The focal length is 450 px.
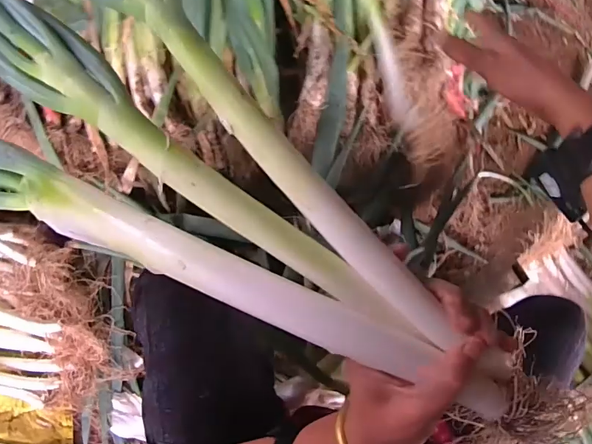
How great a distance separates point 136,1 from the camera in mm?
268

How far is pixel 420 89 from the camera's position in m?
0.760

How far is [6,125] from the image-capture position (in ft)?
2.157

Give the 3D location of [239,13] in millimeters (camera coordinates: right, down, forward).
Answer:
(-99, -356, 715)

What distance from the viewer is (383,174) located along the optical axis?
818 millimetres

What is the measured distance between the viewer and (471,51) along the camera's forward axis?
0.349 m

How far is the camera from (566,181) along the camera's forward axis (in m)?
0.332

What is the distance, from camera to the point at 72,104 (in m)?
0.258

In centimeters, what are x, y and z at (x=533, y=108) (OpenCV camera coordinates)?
(19.6, -8.5, 32.7)

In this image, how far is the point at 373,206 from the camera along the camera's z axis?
0.796m

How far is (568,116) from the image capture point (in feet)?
1.007

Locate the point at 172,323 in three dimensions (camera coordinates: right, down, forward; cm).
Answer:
(-11.2, 9.7, 40.3)
